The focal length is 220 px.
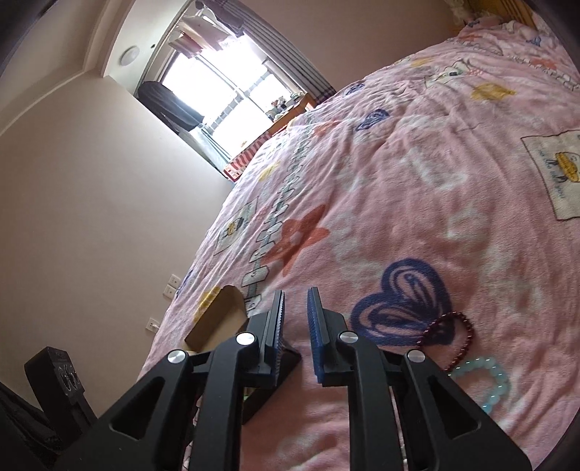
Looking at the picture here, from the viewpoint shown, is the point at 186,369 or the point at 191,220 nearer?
the point at 186,369

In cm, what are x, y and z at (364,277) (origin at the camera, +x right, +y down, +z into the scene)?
(9.4, 5.1, 27.8)

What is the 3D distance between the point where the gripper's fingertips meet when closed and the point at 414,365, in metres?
0.08

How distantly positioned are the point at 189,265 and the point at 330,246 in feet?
5.17

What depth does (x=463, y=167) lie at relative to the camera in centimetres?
24.9

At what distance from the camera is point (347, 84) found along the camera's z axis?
57.93 inches

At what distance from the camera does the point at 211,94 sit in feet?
7.59

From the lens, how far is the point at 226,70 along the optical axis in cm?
204.3

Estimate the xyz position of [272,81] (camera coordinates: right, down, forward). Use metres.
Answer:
(-0.235, -1.816, 2.100)

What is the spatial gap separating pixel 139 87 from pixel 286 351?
3078mm

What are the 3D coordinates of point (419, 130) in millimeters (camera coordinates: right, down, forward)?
(268, -228, 373)

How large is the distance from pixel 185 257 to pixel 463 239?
1.78m

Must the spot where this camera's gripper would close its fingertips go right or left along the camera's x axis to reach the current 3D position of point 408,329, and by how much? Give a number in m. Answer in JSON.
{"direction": "right", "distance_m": 0.122}

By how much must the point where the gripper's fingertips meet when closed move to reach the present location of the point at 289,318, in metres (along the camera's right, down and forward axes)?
(-0.005, 0.084, 0.192)

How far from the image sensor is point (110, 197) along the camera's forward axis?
1.24 metres

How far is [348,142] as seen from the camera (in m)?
0.56

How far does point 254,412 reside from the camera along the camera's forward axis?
24.2 cm

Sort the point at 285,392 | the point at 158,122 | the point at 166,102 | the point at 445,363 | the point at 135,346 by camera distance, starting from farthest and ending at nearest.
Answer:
the point at 166,102 → the point at 158,122 → the point at 135,346 → the point at 285,392 → the point at 445,363

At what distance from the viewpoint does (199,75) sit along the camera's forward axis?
208.8 cm

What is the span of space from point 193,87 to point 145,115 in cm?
102.9

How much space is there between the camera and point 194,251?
1713 millimetres

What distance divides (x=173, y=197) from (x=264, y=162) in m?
1.08

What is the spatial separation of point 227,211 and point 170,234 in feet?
3.21

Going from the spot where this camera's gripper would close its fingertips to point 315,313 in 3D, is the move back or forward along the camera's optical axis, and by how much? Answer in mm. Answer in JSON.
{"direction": "back", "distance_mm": 33}

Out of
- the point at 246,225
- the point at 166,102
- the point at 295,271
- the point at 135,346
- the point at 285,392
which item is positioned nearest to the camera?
the point at 285,392

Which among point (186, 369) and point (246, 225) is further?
point (246, 225)

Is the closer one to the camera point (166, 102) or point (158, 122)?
point (158, 122)
